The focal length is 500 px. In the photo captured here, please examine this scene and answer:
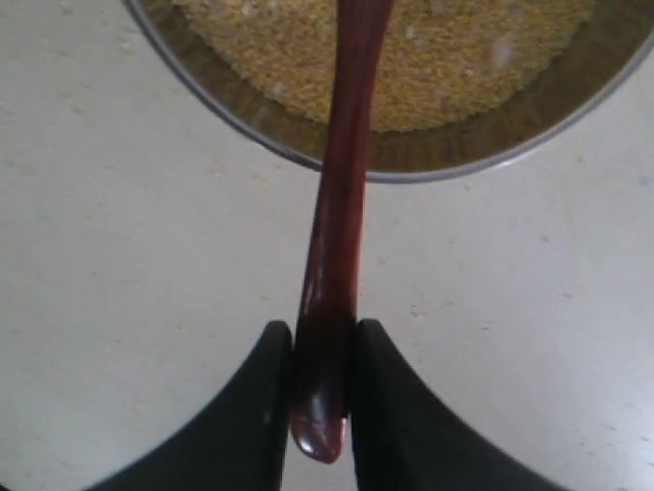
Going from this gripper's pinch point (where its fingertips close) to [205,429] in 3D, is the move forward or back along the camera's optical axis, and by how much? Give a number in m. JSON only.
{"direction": "back", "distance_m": 0.047}

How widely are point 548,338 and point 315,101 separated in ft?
0.559

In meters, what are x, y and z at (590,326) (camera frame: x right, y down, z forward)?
(0.124, 0.048, 0.238)

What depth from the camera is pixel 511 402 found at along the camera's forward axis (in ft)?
0.840

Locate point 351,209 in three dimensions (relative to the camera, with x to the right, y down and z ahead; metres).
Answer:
(0.006, -0.003, 0.110)

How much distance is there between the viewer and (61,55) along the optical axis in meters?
0.175

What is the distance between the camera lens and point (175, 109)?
0.185 metres

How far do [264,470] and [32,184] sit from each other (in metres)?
0.173

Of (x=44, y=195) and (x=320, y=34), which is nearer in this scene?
(x=320, y=34)

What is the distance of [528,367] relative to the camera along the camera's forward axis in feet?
0.810

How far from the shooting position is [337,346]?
107 mm

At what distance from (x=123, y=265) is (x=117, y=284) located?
0.034 feet

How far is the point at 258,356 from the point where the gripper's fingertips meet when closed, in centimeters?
2.7

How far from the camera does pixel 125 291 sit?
0.713 feet

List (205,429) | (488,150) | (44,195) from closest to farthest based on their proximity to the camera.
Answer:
(205,429) < (488,150) < (44,195)

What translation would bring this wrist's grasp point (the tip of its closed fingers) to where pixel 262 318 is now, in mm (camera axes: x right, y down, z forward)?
(-28, 11, 107)

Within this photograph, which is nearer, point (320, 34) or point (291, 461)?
point (320, 34)

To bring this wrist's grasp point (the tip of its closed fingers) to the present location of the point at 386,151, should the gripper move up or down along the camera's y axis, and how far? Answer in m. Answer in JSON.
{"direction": "up", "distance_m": 0.052}

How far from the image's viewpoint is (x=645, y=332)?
0.794ft

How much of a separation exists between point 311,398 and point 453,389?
165 millimetres

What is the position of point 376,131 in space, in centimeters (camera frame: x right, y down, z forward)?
(1.5, -2.8, 15.0)

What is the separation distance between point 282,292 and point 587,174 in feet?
0.444

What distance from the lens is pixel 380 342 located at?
0.106 metres

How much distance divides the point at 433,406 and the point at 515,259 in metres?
0.154

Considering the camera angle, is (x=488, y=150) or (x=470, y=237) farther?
(x=470, y=237)

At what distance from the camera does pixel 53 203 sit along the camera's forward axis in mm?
198

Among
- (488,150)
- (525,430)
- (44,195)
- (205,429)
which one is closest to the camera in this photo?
(205,429)
